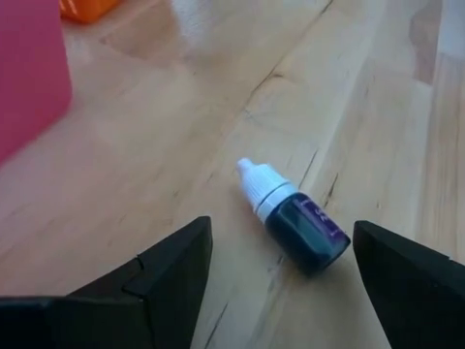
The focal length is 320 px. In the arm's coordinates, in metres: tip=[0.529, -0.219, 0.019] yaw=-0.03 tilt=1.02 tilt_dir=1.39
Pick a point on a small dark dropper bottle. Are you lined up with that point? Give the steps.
Small dark dropper bottle: at (293, 215)
Spot straight below the gripper: (283, 232)
Gap right in the picture ≈ 0.001 m
Gap up in the picture ≈ 0.002 m
Picture right, in the arm's axes = (cos(yaw), sin(yaw)) = (cos(-0.03), sin(-0.03)) = (1.000, -0.030)
Picture up, in the arm's axes = (-sin(yaw), cos(yaw)) = (0.030, 1.000)
Move = gap right * picture right + gap up * picture up = 0.001 * (1.000, -0.030) + 0.002 * (0.030, 1.000) = (0.001, 0.002) m
Goal = tip + move = (0.529, -0.219) + (0.001, 0.002) = (0.530, -0.217) m
Length of the move = sqrt(0.001^2 + 0.002^2) = 0.002 m
Lined up (within 0.02 m)? 0.002 < 0.02, so yes
